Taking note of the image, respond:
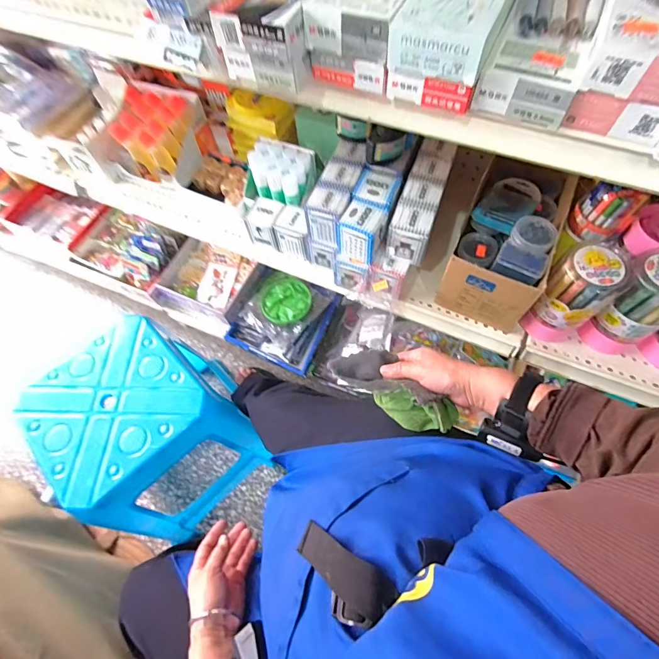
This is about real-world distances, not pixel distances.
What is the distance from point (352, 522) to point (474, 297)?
1.147ft

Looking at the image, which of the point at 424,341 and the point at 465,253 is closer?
the point at 465,253

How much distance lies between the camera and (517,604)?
177mm

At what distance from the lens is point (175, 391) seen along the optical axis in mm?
676

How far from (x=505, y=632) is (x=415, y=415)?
325 millimetres

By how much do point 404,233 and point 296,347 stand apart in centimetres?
58.0

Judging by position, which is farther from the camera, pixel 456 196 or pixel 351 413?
pixel 456 196

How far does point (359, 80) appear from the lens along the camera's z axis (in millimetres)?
326

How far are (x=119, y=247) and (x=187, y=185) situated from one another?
0.590 m

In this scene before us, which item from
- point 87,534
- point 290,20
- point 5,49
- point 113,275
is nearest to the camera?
point 290,20

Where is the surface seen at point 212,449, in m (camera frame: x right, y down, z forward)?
(-0.343, 0.355, 1.100)

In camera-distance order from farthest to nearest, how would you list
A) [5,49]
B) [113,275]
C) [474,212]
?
[113,275] → [5,49] → [474,212]

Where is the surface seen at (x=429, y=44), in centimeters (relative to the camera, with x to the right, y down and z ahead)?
(7.4, -20.9, 27.4)

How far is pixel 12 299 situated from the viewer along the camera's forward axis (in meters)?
1.649

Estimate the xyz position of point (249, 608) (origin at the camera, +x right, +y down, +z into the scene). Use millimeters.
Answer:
(-101, 356, 476)

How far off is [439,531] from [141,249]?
3.611ft

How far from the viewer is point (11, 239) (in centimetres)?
131.2

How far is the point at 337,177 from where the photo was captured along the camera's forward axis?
22.05 inches

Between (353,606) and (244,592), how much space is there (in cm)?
29.4

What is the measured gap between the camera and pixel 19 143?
79.8 cm

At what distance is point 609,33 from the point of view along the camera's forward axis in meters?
0.256

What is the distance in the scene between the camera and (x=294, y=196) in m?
0.626

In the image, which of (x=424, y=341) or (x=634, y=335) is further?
(x=424, y=341)
